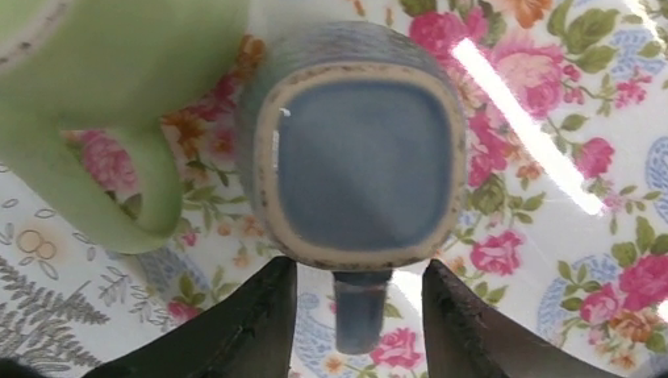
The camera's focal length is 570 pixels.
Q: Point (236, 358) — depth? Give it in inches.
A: 3.2 inches
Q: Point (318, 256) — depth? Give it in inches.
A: 4.2 inches
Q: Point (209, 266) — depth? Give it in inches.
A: 8.2 inches
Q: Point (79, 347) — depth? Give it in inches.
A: 8.5 inches
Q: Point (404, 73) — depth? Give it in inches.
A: 3.9 inches
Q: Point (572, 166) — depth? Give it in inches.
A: 8.0 inches
